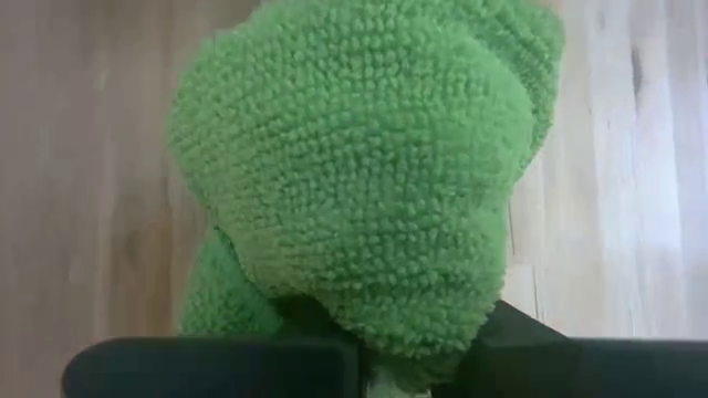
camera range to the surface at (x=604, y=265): 18.3 centimetres
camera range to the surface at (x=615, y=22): 18.4 centimetres
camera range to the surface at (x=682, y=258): 21.9 centimetres
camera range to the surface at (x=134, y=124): 9.2 centimetres
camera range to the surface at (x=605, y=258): 18.3 centimetres
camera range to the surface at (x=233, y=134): 7.0 centimetres
